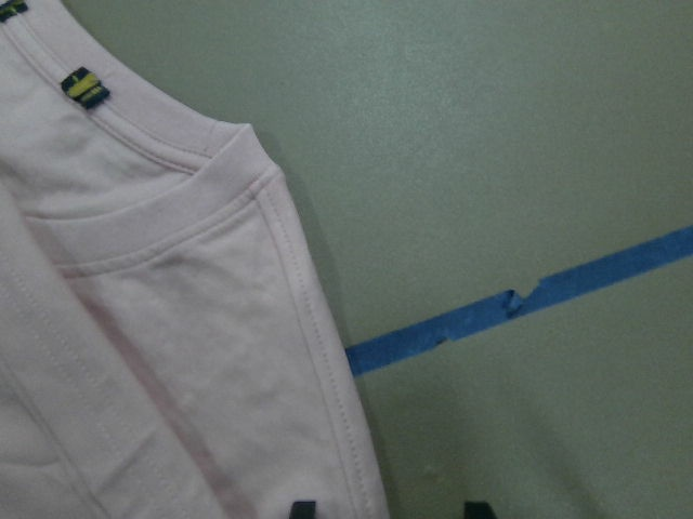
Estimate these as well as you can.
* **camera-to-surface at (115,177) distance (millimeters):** 182
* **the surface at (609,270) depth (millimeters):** 174
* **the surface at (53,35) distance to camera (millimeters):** 197
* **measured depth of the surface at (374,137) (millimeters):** 187
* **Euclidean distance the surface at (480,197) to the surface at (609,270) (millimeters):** 51
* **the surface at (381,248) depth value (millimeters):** 176
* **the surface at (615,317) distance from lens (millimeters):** 169
